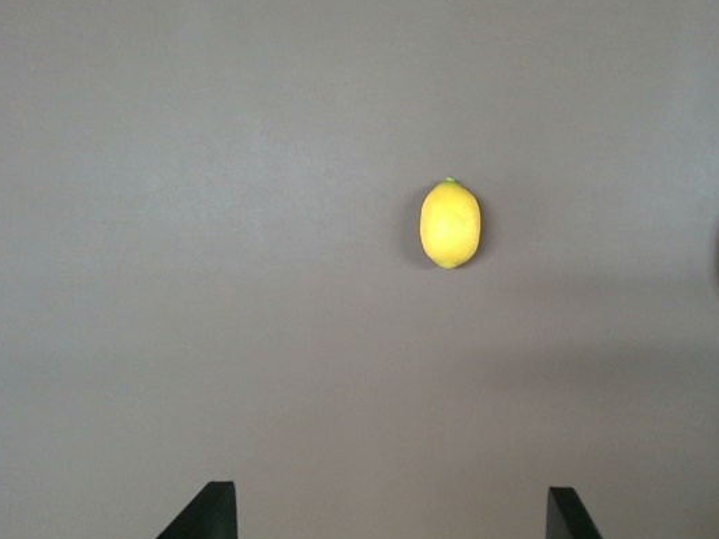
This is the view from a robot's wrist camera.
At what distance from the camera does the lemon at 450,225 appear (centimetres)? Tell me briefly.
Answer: From where the picture was taken, the lemon at 450,225 is about 52.7cm away.
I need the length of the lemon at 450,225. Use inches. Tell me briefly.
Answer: The length of the lemon at 450,225 is about 3.6in.
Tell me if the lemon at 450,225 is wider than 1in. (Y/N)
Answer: Y
